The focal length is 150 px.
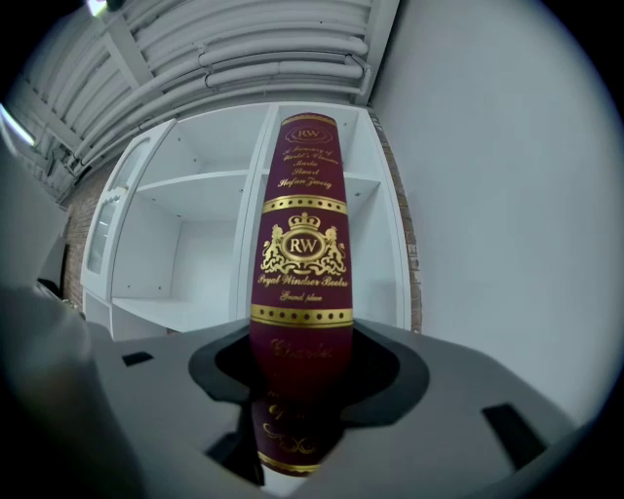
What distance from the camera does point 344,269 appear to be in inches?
3.15

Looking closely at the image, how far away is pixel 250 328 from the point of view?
7.6cm

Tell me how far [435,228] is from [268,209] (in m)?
0.64

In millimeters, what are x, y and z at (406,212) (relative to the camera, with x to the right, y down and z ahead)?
(444, -166, 626)

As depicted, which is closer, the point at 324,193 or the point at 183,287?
the point at 324,193

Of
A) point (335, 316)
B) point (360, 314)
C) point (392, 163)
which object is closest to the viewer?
point (335, 316)

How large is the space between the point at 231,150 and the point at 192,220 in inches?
12.98

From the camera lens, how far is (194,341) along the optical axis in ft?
0.17

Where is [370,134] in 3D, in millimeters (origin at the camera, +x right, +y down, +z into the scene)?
(159, -318, 336)

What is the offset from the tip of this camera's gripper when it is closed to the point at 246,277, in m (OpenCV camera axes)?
(-0.101, -0.005, 0.119)

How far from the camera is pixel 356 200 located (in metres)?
0.36

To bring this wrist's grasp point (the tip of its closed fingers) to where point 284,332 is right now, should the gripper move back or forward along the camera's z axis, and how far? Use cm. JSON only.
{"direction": "back", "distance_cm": 4.2}

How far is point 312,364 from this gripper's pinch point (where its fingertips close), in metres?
0.04

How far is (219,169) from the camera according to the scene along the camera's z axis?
1.772ft

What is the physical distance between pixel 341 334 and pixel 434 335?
64.8 cm

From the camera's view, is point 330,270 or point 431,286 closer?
point 330,270

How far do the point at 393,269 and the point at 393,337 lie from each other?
8.49 inches

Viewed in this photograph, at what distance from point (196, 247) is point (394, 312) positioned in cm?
63.3

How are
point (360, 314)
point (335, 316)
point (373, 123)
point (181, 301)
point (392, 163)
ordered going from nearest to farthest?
point (335, 316)
point (360, 314)
point (181, 301)
point (392, 163)
point (373, 123)

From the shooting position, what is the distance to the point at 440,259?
451mm

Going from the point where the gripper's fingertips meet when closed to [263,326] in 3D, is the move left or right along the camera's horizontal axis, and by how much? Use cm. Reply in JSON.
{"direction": "left", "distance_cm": 1.8}

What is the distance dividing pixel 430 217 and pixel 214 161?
0.97 metres

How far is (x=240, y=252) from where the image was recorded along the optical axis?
235 millimetres

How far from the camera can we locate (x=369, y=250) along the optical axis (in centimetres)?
35.4

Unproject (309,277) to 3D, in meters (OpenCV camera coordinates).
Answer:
(-0.002, 0.014, 0.071)

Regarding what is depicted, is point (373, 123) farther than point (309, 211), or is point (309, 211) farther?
point (373, 123)

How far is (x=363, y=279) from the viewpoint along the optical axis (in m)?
0.38
